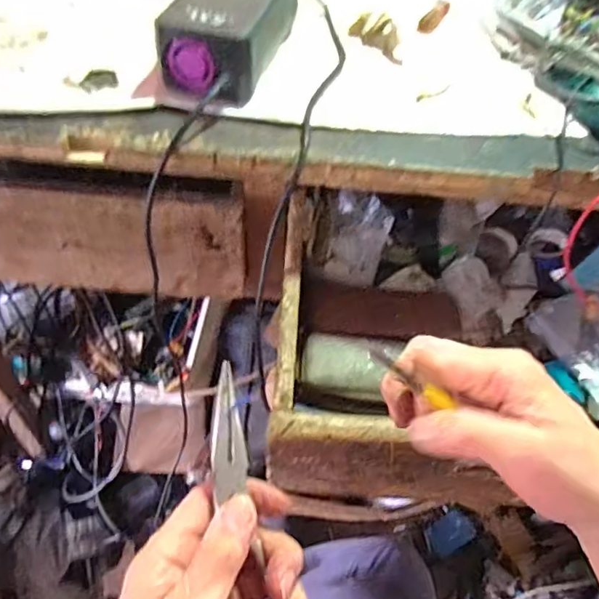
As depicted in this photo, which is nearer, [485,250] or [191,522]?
[191,522]

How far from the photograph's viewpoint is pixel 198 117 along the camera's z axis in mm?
440

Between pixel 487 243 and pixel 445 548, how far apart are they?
680 millimetres

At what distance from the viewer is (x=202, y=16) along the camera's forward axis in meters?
0.442

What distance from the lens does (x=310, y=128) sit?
44.8 cm

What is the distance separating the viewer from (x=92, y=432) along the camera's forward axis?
952mm

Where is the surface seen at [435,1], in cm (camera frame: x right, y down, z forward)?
(14.0, -30.7, 58.3)

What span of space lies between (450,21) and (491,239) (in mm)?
225

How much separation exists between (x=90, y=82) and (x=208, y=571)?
40.5cm

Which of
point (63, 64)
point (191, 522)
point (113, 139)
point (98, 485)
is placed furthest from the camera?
point (98, 485)

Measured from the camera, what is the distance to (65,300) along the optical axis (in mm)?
907

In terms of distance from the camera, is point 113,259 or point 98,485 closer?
point 113,259

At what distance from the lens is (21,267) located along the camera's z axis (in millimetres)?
559

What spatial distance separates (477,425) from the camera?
10.58 inches

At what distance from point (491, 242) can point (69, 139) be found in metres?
0.423

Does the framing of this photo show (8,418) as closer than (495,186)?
No

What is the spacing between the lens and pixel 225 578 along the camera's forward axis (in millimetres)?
249

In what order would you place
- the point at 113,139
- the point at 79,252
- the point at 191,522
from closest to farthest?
the point at 191,522 → the point at 113,139 → the point at 79,252

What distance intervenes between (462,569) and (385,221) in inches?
30.27

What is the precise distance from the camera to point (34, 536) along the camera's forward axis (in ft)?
3.075

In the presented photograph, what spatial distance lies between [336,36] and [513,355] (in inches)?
15.18

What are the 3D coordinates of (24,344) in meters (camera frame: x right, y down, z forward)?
(-0.464, 0.077, 0.918)

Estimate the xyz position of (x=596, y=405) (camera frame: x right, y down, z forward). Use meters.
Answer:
(0.262, 0.095, 0.494)
